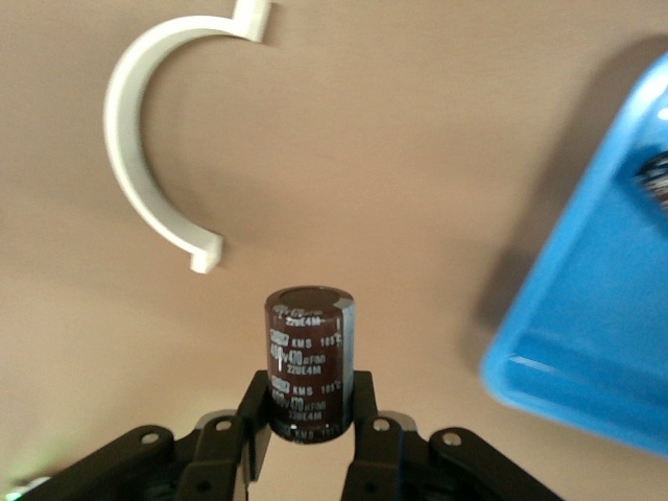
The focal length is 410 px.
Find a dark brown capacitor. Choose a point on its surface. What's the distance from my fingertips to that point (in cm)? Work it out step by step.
Where the fingertips would meet: at (311, 407), depth ≈ 16.4 cm
Dark brown capacitor: at (309, 354), depth ≈ 12.2 cm
Ahead = object depth - fingertip depth = 12.2 - 16.4 = -4.2 cm
Right of the fingertips ≈ 0.2 cm
Down from the fingertips ≈ -3.2 cm
Total distance = √(ahead² + right² + down²) = √((-4.2)² + 0.2² + (-3.2)²) = 5.3 cm
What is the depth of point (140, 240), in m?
0.35
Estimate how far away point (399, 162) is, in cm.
28.1
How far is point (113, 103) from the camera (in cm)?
27.8
